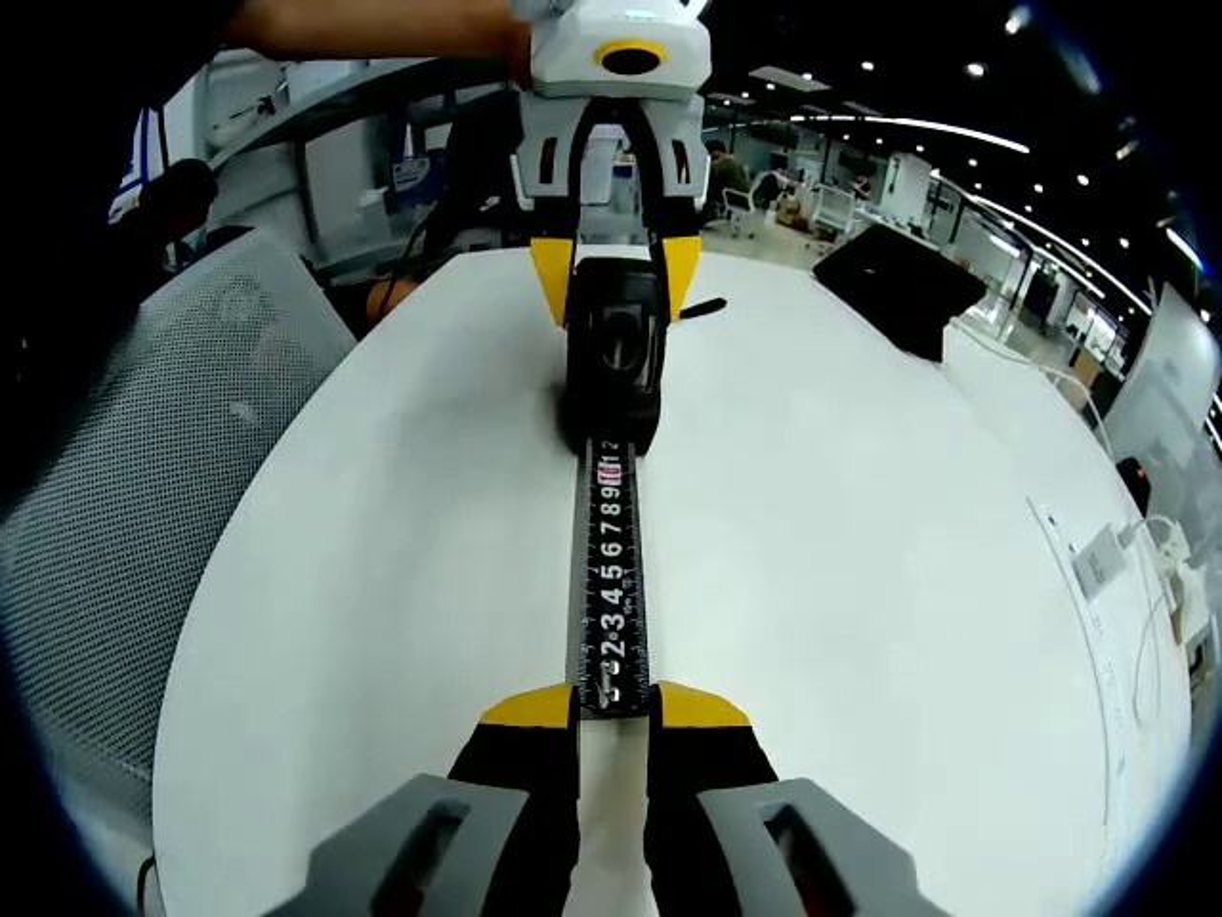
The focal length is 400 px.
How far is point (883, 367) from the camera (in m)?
0.312
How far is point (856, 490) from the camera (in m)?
0.203
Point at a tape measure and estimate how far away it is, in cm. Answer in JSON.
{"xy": [613, 635], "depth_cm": 13.1}
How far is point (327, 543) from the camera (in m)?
0.162
